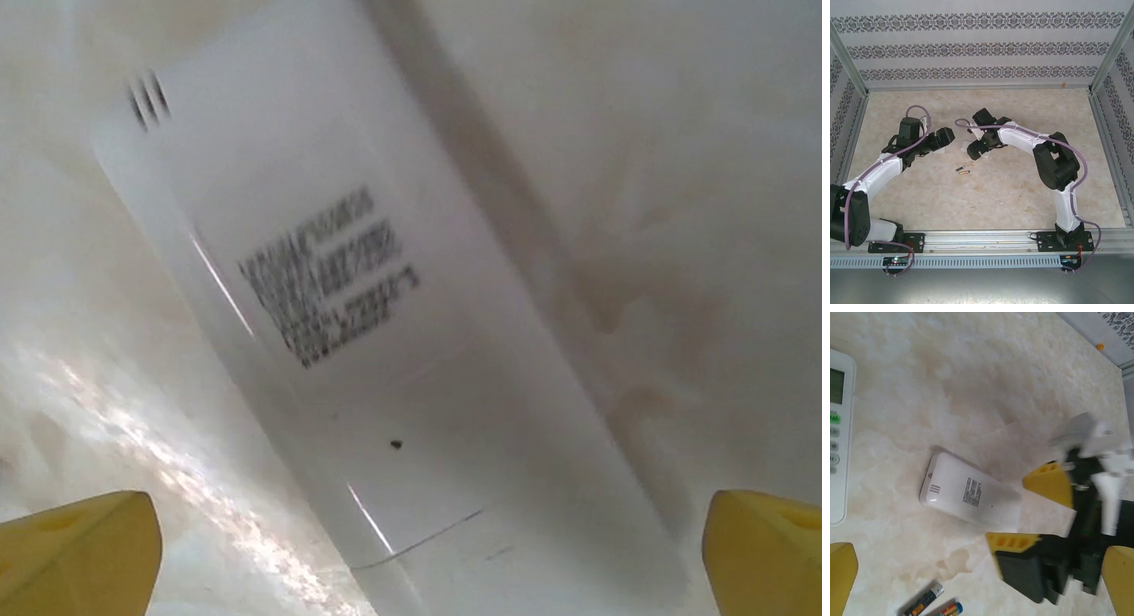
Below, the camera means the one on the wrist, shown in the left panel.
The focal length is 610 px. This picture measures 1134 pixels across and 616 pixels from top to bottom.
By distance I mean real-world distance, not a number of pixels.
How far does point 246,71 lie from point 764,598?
110 mm

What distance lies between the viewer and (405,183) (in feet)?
0.335

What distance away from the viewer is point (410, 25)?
115 millimetres

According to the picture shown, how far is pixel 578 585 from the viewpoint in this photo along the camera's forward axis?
0.351 feet

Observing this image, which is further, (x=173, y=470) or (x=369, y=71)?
(x=173, y=470)

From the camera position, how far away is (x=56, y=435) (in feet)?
0.427

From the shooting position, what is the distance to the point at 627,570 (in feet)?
0.353

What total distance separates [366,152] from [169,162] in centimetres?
3.4

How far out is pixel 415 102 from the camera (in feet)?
0.346

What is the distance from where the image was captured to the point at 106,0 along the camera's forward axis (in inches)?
4.70

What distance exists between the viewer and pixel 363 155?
103 millimetres

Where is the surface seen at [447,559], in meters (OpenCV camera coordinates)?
(0.006, 0.044, 0.107)

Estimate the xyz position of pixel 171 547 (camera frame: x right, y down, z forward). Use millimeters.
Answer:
(-50, 50, 130)

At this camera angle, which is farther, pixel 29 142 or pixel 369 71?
pixel 29 142

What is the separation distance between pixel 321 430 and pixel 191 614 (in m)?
0.059

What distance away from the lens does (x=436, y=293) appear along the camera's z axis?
103 millimetres

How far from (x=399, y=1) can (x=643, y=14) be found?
0.046m

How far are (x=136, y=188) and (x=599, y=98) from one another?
8.5 centimetres

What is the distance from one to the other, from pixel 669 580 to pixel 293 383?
0.251 feet

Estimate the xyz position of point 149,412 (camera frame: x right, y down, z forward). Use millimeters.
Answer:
(-54, 22, 128)
